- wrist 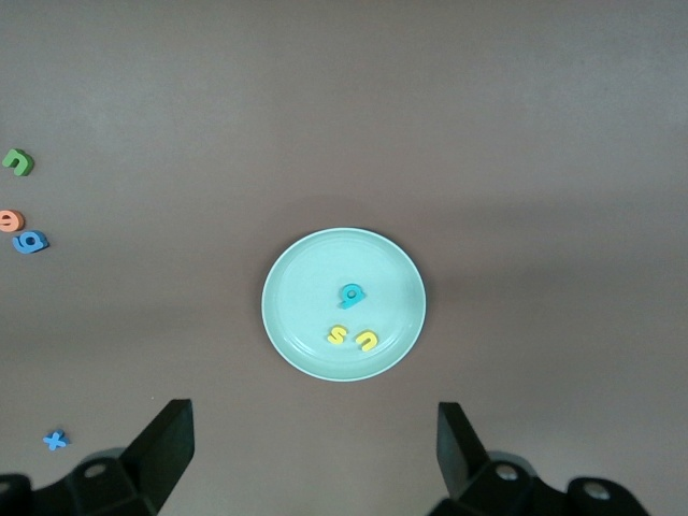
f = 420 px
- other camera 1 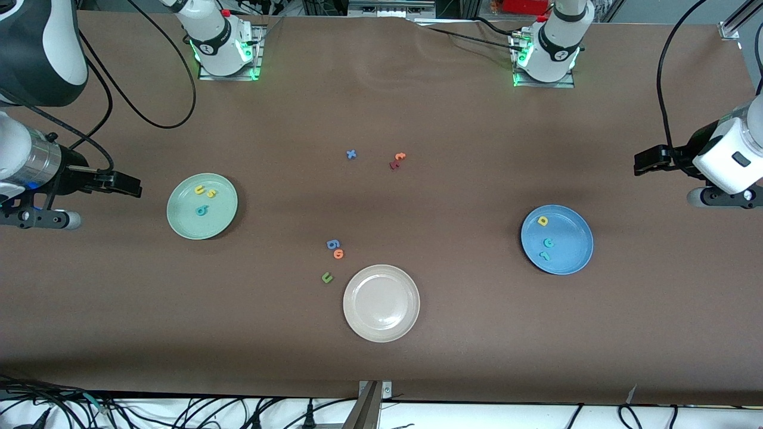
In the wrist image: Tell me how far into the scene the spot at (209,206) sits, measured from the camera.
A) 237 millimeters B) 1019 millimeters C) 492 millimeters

C

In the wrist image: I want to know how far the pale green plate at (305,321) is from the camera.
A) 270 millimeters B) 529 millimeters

B

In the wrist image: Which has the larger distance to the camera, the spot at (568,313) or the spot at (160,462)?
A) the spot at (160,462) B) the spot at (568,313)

B

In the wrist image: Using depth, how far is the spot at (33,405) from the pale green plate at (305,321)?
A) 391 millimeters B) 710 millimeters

A

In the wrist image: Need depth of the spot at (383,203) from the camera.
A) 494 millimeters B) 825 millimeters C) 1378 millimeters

A

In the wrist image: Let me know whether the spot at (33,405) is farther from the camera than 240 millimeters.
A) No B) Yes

B

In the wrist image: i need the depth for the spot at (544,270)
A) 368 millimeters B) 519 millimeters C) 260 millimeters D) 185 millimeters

B

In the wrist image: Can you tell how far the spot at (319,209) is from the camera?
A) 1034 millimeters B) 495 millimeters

B

